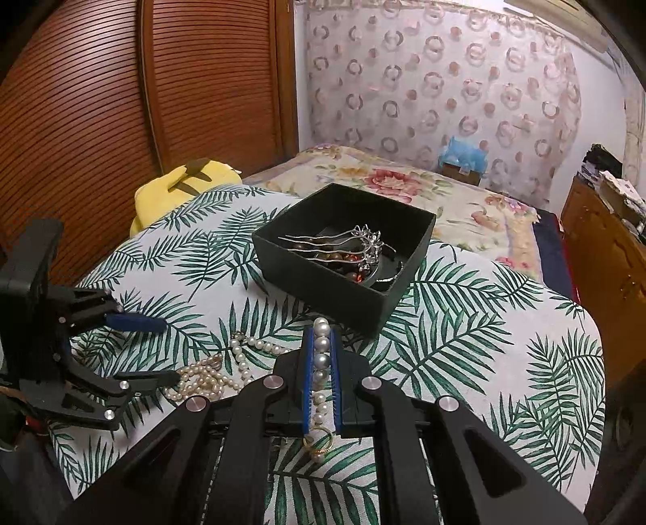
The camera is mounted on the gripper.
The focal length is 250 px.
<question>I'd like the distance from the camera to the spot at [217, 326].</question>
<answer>approximately 0.21 meters</answer>
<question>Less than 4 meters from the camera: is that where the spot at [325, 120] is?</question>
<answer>yes</answer>
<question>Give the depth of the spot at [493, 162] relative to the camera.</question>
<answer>approximately 1.47 meters</answer>
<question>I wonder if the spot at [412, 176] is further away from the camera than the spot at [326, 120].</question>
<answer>no</answer>
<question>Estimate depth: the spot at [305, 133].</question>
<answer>approximately 2.15 meters</answer>
